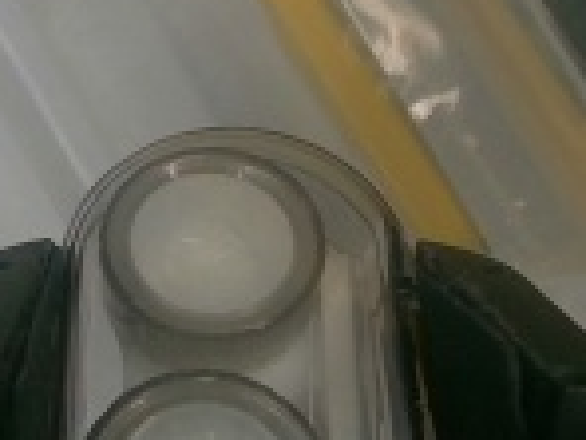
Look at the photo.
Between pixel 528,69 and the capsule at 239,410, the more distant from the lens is pixel 528,69.
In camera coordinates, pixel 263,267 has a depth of 9cm.
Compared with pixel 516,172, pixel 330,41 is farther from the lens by 7cm.
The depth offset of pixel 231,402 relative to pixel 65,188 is -24cm.
